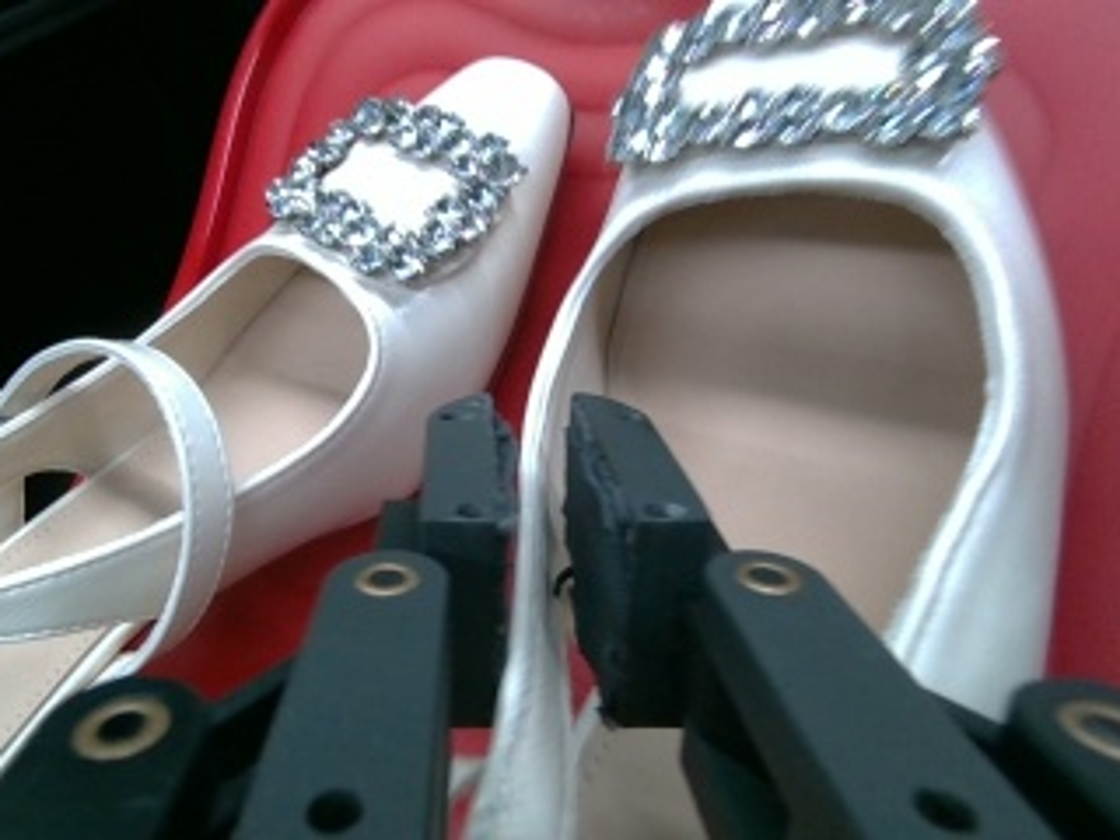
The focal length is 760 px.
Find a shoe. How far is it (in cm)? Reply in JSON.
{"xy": [341, 327], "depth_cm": 18.9}
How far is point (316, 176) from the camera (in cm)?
17.3
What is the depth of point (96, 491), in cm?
18.3
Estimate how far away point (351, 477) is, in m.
0.157
